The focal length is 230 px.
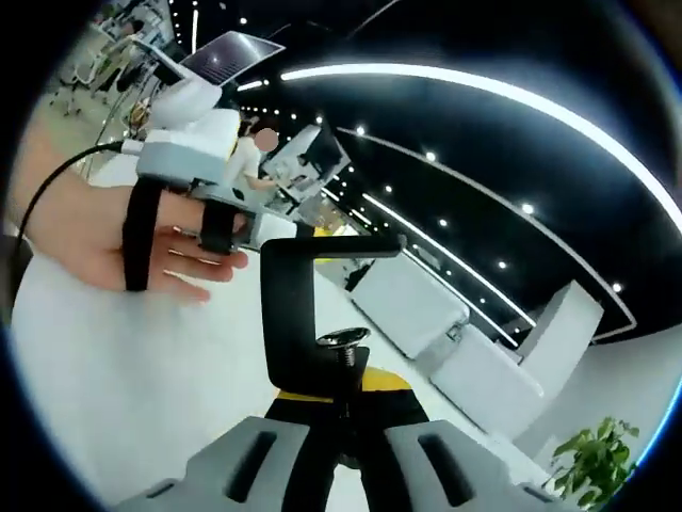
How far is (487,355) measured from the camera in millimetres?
574

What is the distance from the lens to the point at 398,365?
22.42 inches

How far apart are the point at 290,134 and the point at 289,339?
5.365 metres

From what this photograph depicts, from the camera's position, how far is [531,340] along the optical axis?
2156 millimetres

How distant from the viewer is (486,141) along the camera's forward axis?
205.8 cm

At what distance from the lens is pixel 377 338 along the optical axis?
68.1 cm

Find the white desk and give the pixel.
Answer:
(128, 363)

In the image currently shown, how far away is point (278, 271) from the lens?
0.082 m

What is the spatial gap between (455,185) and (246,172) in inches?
122.55

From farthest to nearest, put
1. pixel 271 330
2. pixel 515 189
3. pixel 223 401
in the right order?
pixel 515 189, pixel 223 401, pixel 271 330

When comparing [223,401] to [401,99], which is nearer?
[223,401]

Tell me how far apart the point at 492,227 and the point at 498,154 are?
1.525 meters

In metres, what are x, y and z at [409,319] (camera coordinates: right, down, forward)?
(0.205, 0.219, 0.748)

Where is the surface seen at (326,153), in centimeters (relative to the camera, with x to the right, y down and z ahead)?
(-22.7, -96.2, 191.9)

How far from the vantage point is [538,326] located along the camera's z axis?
7.315 feet

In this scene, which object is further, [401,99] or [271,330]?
[401,99]

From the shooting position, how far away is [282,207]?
6.903ft

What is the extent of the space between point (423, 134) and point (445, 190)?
110.7cm
